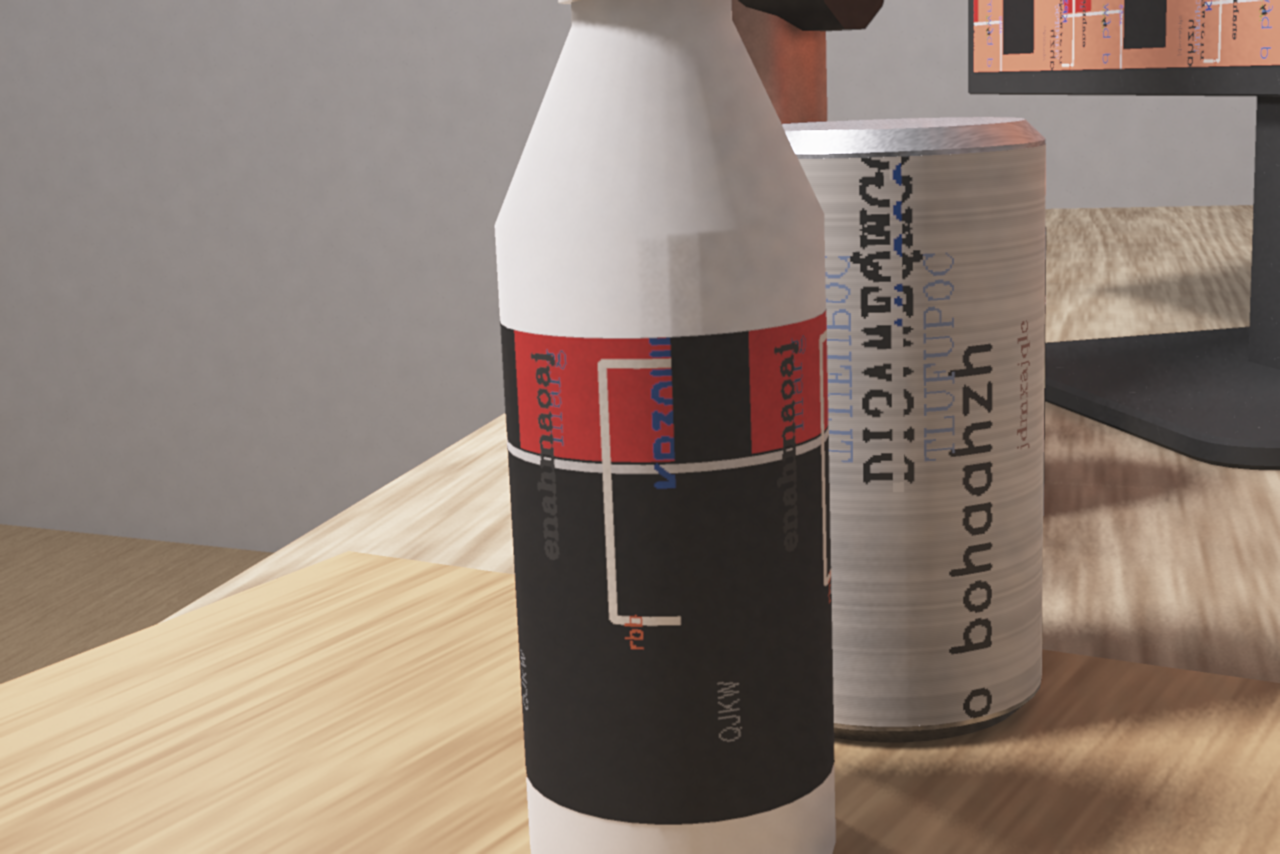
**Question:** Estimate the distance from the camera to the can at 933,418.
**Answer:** 328 mm

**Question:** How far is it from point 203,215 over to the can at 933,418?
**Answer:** 3485 mm

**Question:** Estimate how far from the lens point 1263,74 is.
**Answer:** 657 mm

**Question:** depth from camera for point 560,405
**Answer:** 269 mm

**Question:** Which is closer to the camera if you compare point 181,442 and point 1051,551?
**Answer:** Point 1051,551

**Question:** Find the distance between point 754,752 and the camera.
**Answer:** 278 mm

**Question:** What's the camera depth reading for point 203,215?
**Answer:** 3642 mm

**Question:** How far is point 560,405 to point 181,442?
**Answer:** 3666 mm

